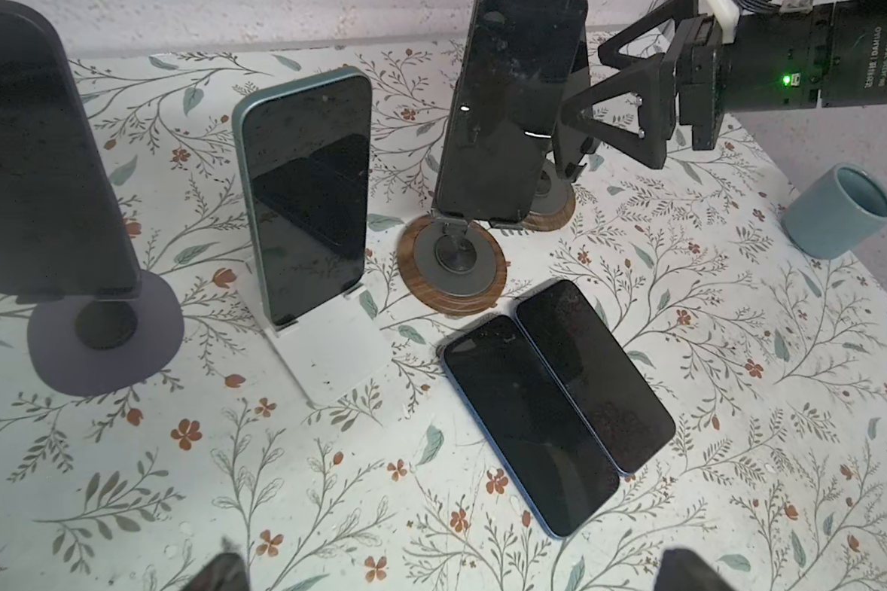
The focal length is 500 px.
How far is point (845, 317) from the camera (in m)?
0.540
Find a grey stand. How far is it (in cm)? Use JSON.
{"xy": [99, 346], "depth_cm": 31.2}
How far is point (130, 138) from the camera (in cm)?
39.7
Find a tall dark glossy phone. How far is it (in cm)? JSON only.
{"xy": [526, 26], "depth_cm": 30.6}
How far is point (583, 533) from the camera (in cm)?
34.3
